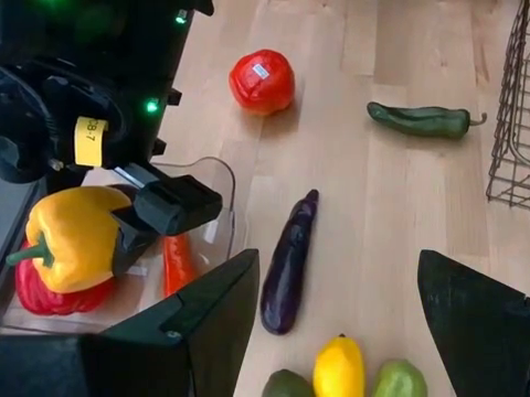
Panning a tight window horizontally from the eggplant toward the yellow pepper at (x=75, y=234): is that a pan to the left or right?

left

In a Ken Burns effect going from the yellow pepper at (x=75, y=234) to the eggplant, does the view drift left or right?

right

